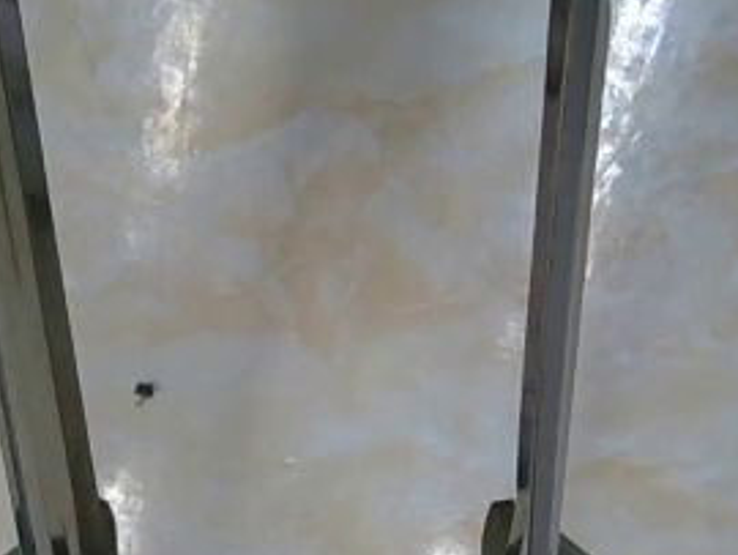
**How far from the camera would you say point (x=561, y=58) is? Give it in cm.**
19.6

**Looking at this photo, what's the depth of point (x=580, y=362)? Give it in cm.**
22.7

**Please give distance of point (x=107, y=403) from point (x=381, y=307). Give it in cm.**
6.6

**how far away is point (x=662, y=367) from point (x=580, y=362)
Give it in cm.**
1.7

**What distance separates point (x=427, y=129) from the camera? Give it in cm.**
20.6

